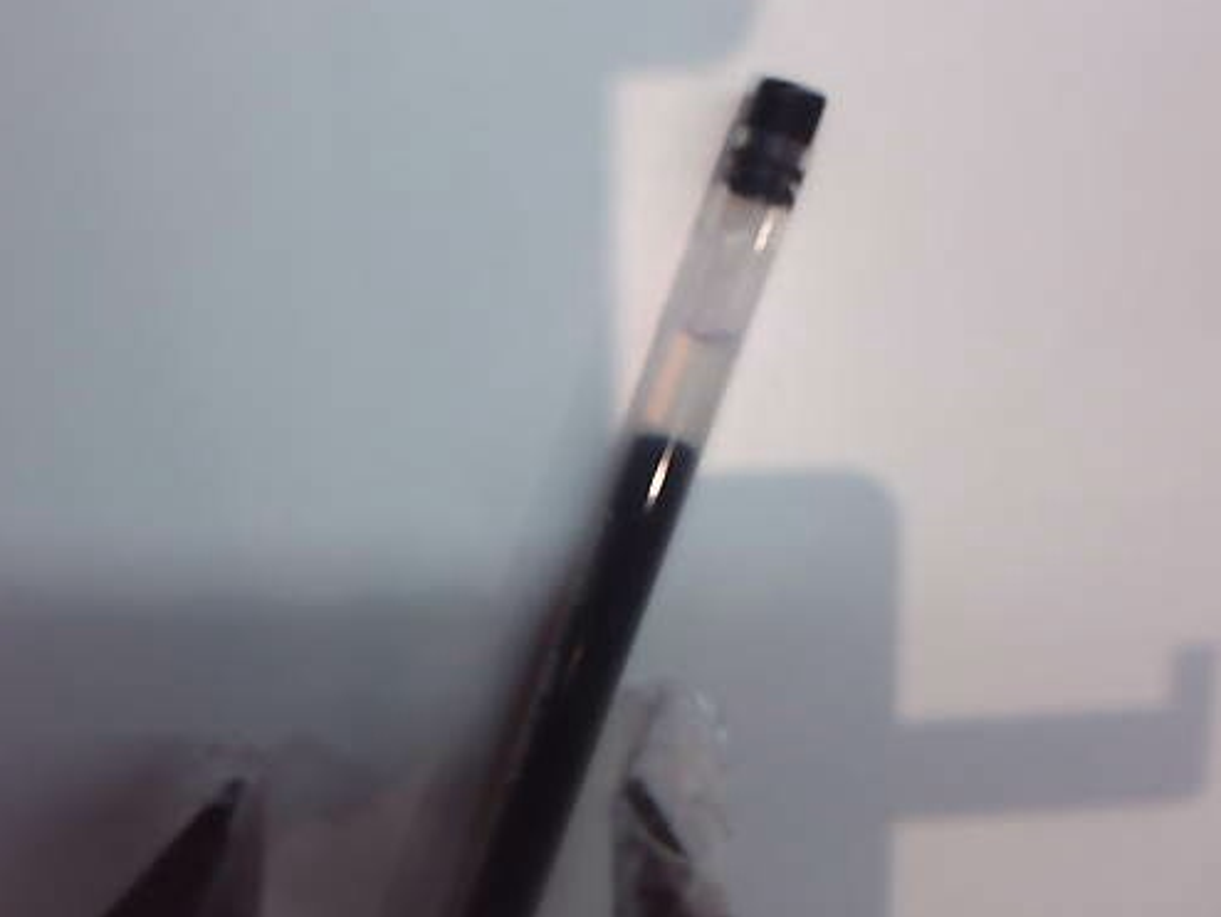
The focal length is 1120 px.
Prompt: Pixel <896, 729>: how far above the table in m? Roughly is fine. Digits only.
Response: 0.00

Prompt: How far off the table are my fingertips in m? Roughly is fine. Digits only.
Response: 0.03

